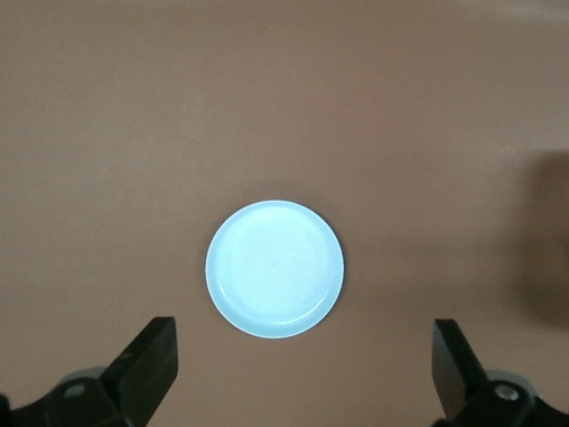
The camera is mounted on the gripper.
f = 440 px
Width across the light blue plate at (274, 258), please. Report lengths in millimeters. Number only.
185
